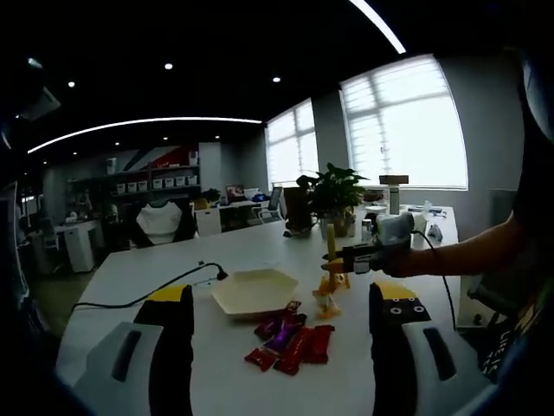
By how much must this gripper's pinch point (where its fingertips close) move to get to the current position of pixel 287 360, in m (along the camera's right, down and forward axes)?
(0.011, 0.181, 0.074)

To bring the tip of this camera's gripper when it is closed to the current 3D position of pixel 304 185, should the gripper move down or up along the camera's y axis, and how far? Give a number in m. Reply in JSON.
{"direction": "up", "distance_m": 0.162}

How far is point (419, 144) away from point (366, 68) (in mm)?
1285

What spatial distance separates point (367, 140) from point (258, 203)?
2049 mm

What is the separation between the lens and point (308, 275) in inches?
20.01

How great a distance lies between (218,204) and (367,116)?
273.3 centimetres

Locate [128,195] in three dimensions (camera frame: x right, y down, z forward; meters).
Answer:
(-3.868, -0.264, 3.362)

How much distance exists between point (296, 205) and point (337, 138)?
1957mm

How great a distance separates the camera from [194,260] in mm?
648

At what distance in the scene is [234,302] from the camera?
375 millimetres

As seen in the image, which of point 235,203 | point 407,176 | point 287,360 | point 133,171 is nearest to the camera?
point 287,360

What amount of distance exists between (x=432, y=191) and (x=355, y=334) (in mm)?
2194

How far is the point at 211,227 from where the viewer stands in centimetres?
266.0

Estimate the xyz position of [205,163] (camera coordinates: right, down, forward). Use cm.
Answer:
(-209.2, -116.3, 457.6)

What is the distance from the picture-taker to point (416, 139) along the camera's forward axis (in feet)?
5.439

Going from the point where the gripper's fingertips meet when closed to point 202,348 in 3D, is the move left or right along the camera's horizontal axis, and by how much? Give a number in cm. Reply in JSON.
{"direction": "left", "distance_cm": 13.9}

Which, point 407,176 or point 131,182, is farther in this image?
point 131,182

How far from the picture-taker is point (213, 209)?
8.793 ft

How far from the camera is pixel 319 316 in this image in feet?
1.041

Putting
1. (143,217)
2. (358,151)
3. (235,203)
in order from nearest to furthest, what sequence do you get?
(143,217) < (358,151) < (235,203)

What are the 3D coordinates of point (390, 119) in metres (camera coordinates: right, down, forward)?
(1.419, -1.131, 1.866)

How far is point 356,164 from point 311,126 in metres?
1.160

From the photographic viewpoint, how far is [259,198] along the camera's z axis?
11.437ft

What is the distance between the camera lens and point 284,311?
317 mm

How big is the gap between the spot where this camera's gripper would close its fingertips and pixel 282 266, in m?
0.481

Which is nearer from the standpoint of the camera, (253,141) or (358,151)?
(358,151)

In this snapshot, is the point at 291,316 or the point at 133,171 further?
the point at 133,171
